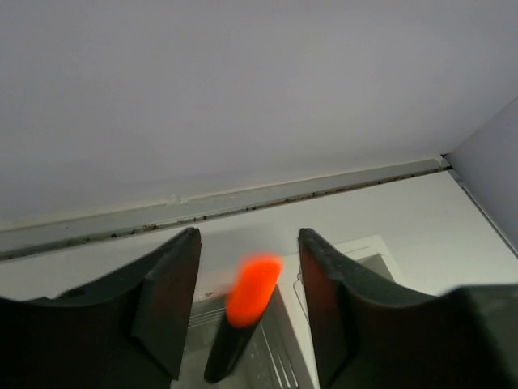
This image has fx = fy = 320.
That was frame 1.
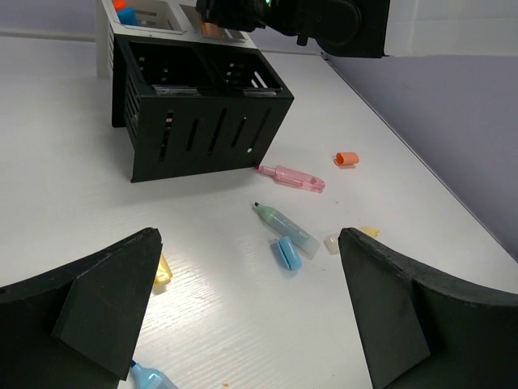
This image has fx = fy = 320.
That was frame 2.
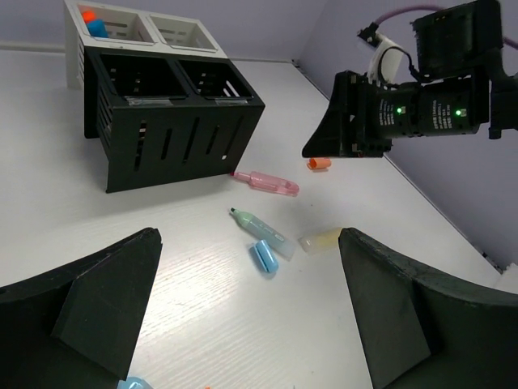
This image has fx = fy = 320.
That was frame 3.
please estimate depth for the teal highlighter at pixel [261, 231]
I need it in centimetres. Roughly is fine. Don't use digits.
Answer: Forty-three centimetres
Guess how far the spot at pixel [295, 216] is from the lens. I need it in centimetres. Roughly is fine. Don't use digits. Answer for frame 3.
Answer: Forty-nine centimetres
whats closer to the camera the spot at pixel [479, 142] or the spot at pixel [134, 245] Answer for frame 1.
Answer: The spot at pixel [134, 245]
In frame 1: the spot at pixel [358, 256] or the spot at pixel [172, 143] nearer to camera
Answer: The spot at pixel [358, 256]
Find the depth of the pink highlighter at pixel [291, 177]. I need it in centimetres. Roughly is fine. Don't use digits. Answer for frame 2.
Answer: Forty-nine centimetres
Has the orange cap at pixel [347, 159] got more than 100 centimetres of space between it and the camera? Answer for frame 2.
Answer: No
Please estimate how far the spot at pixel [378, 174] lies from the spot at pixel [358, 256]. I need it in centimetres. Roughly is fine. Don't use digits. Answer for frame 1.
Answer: Thirty-two centimetres
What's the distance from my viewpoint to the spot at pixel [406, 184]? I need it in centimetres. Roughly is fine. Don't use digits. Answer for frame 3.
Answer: Sixty-eight centimetres
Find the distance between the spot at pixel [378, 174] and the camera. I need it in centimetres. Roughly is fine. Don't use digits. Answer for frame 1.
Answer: Fifty-one centimetres
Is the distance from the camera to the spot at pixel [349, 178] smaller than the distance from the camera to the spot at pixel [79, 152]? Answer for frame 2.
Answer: No
